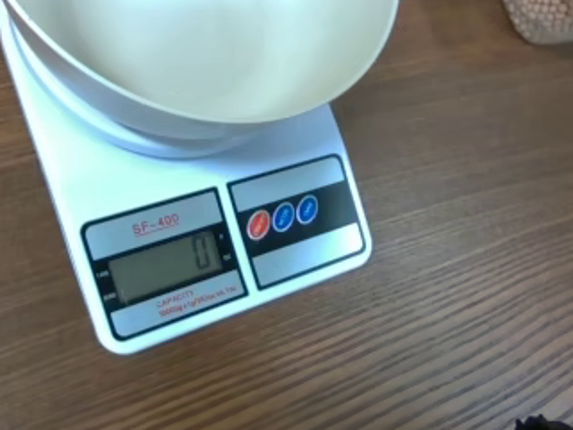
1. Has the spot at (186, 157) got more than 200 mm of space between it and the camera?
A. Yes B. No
A
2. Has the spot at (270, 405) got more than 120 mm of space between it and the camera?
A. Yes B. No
A
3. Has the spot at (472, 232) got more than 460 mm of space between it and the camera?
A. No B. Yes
A
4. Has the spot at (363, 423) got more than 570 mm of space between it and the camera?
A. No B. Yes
A
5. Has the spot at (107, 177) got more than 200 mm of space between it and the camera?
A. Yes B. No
A
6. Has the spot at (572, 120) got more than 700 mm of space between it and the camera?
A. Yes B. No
B
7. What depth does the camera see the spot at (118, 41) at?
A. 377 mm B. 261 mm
B
